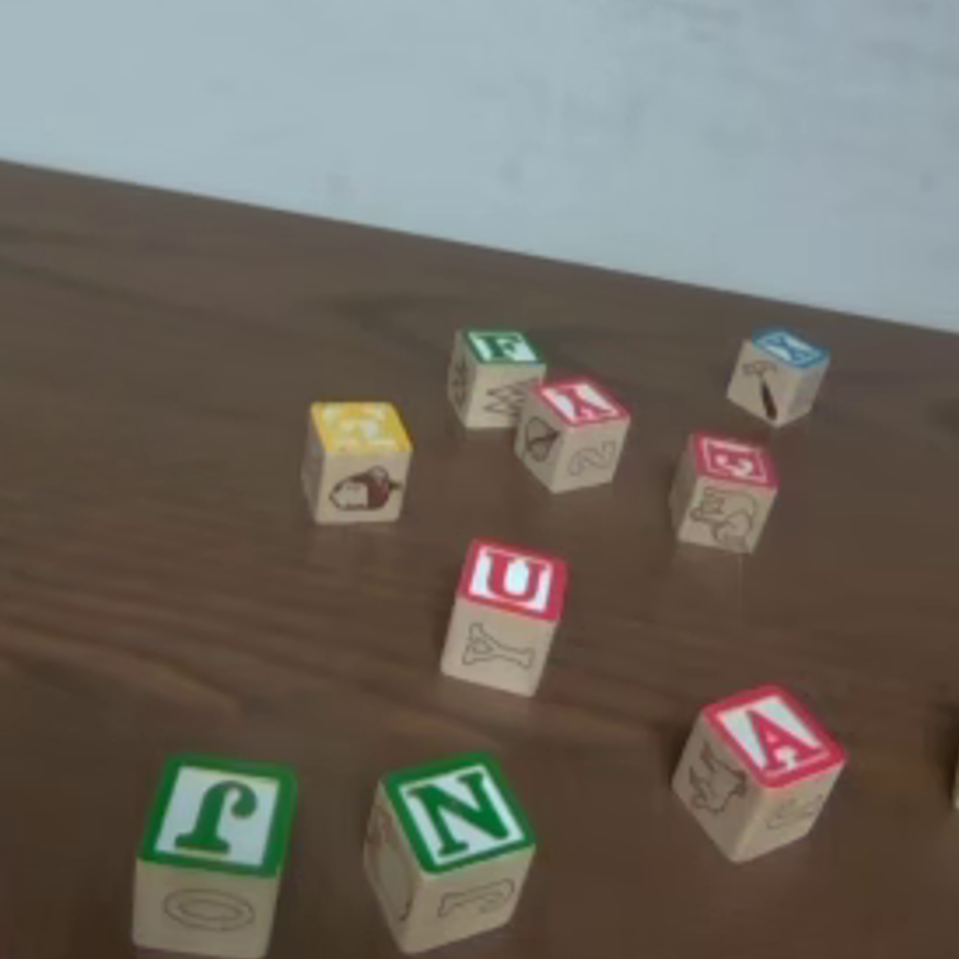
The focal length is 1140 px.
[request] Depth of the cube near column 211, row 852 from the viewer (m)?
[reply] 0.24 meters
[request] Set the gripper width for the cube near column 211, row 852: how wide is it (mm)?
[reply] 30 millimeters
